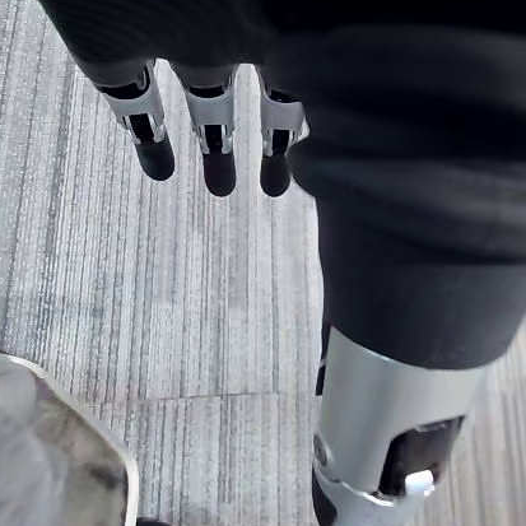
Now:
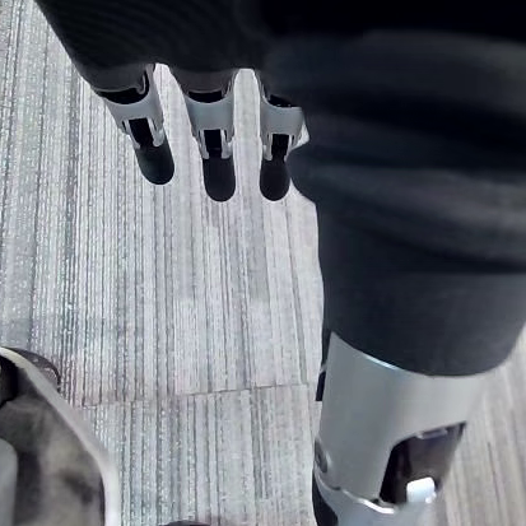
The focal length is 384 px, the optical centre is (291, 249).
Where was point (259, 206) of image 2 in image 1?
[245, 215]
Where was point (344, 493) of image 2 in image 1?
on the gripper
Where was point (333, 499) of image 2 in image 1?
on the gripper
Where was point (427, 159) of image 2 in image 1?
on the gripper
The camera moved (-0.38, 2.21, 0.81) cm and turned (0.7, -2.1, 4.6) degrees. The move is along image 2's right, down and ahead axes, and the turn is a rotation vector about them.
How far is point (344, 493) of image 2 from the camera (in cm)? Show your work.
In image 1: it moves with the camera, so can't triangulate
Estimated depth ≈ 7.8 cm
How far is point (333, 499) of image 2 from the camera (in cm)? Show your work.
In image 1: it moves with the camera, so can't triangulate
Estimated depth ≈ 7.8 cm
